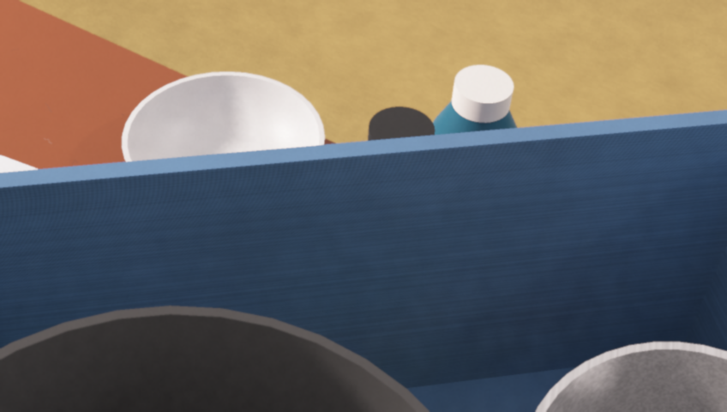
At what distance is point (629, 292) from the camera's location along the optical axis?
0.519m

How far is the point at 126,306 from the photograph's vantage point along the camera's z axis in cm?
45.9

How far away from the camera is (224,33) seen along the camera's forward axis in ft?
5.915

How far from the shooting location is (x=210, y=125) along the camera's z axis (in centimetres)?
66.6

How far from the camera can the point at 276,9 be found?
1856mm

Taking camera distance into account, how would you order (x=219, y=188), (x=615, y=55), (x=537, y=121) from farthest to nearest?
(x=615, y=55)
(x=537, y=121)
(x=219, y=188)

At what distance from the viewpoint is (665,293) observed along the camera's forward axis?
0.525 meters

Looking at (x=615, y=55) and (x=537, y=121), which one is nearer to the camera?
(x=537, y=121)

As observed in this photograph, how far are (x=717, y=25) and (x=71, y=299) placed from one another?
5.454 feet

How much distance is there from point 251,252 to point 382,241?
0.185ft

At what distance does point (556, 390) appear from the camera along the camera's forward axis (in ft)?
1.131

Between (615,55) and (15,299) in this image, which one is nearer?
(15,299)

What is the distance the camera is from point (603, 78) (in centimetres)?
176.9

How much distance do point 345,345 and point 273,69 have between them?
4.180ft

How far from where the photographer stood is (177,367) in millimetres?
323

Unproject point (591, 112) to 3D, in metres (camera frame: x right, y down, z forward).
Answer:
(0.364, -0.150, 1.708)

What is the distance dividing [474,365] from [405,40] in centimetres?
132.3

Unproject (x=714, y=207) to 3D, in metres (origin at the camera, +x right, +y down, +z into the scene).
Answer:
(0.159, 0.001, 0.483)

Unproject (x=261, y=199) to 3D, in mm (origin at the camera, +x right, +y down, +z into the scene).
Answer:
(-41, -3, 427)

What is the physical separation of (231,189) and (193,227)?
0.026 meters

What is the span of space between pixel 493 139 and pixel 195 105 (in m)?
0.284

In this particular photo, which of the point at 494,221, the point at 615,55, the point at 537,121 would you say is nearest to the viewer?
the point at 494,221

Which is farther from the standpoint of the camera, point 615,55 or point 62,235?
point 615,55
